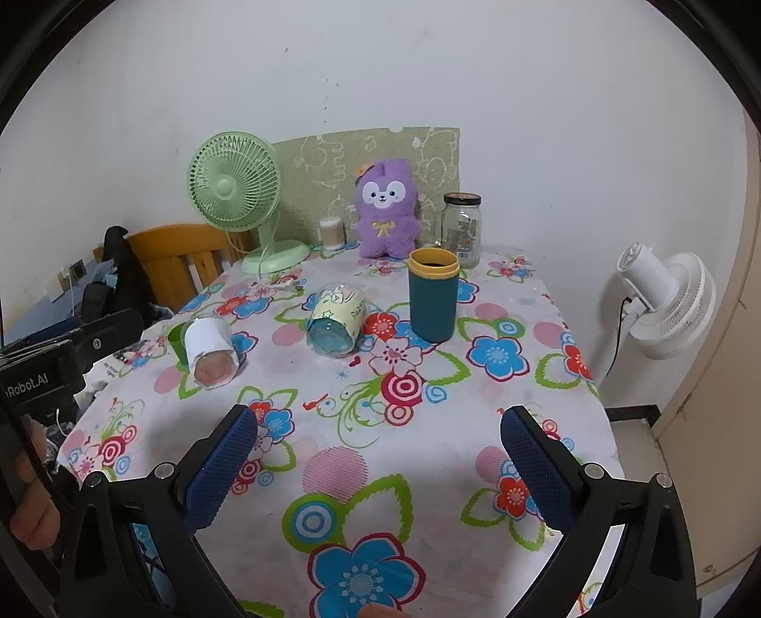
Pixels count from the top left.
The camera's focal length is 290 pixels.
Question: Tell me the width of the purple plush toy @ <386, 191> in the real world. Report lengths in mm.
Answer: The width of the purple plush toy @ <386, 191> is 119mm.

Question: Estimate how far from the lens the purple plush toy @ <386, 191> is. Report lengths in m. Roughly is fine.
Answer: Along the camera's viewing axis, the purple plush toy @ <386, 191> is 0.57m out.

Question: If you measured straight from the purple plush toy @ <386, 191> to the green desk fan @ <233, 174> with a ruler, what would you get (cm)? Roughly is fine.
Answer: The distance separating the purple plush toy @ <386, 191> and the green desk fan @ <233, 174> is roughly 31cm.

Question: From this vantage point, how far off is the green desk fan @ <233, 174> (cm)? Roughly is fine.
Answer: From the lens, the green desk fan @ <233, 174> is about 46cm away.

